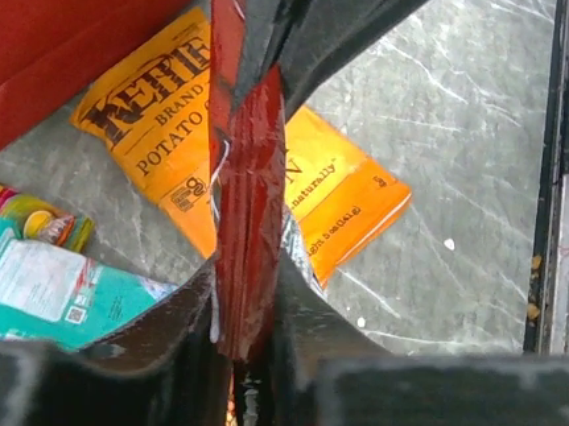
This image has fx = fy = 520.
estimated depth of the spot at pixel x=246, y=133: 11.5 centimetres.
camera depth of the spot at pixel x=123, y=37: 48.4 centimetres.
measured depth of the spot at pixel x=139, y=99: 47.0 centimetres.
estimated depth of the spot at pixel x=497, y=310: 44.1 centimetres.
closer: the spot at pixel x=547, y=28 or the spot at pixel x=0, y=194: The spot at pixel x=0, y=194.
